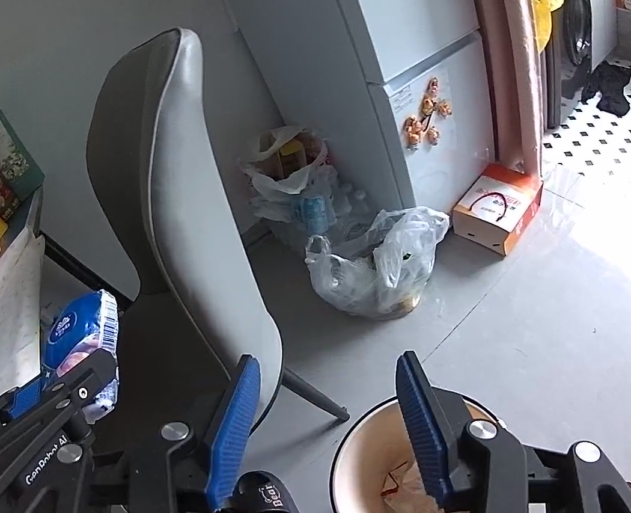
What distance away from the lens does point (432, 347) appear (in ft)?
3.021

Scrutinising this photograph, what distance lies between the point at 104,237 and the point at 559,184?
1572 mm

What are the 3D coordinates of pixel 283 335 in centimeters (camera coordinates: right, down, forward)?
(-9.9, 24.3, 111.6)

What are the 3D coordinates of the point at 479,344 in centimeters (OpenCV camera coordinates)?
(42.6, 22.7, 87.5)

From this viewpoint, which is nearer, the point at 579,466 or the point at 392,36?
the point at 579,466

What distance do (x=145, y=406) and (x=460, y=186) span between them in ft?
3.377

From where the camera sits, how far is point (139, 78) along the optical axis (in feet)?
1.522

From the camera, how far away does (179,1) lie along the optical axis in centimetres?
83.2

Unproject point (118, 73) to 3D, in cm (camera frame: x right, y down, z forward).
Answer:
(-33.6, -31.1, 50.7)

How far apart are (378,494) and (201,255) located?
0.518m

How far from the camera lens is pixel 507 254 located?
101.2cm

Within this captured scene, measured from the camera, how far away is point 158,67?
1.067ft

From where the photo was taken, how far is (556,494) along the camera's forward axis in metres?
0.059

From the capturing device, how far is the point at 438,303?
1.002m

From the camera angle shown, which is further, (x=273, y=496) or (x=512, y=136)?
(x=512, y=136)

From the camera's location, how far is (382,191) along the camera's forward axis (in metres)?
1.029

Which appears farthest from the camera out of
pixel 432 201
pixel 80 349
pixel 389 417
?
pixel 432 201

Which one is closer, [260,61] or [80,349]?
[80,349]

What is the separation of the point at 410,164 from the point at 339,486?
0.735 m

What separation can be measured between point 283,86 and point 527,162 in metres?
0.818

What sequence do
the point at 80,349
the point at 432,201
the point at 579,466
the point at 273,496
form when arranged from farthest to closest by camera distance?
1. the point at 432,201
2. the point at 273,496
3. the point at 80,349
4. the point at 579,466

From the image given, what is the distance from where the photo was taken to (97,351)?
0.542 ft

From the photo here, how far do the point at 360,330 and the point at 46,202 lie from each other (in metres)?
1.020
